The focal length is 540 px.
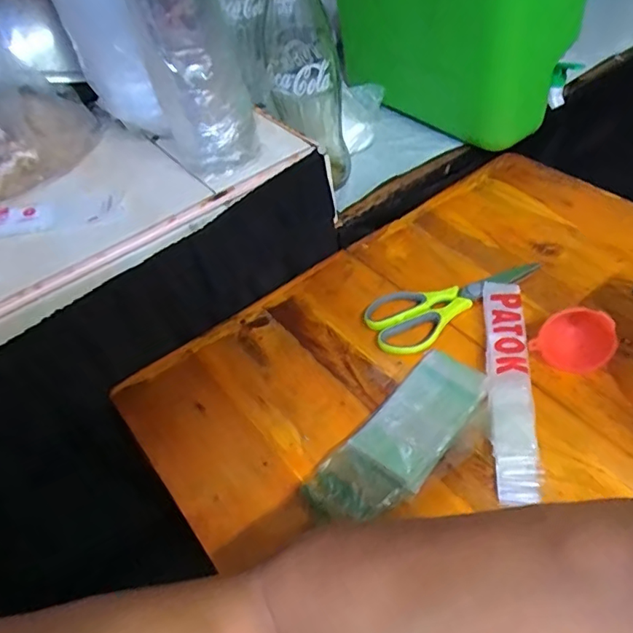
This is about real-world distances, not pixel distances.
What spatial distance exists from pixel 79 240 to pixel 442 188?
1.410 feet

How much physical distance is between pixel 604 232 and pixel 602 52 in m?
0.41

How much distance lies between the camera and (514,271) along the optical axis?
22.47 inches

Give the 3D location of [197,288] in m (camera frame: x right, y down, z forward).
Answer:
(-0.114, -0.028, 0.541)

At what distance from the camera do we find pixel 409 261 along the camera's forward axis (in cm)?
61.4

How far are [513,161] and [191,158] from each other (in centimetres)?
42.6

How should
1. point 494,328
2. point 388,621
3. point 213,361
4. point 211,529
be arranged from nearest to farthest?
point 388,621 < point 211,529 < point 494,328 < point 213,361

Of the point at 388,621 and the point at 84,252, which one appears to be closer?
the point at 388,621

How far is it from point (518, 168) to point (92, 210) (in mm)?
518

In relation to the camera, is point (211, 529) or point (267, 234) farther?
point (267, 234)

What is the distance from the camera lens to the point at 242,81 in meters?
0.51

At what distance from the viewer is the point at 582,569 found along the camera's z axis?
0.513 ft

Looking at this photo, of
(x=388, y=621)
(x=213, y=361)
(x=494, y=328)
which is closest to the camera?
(x=388, y=621)

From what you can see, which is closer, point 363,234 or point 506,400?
point 506,400

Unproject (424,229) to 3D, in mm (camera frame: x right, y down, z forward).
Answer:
(132, -105, 646)

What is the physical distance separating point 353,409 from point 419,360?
0.08 meters

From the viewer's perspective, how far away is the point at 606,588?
0.492 feet

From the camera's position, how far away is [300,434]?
482 millimetres

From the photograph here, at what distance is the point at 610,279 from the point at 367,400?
11.57 inches

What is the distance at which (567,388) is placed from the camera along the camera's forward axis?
1.554 feet

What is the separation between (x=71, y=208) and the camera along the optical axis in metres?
0.52

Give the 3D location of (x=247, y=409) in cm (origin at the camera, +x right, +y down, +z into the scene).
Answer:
(-6.3, 8.7, 51.8)

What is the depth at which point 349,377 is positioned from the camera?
0.52m
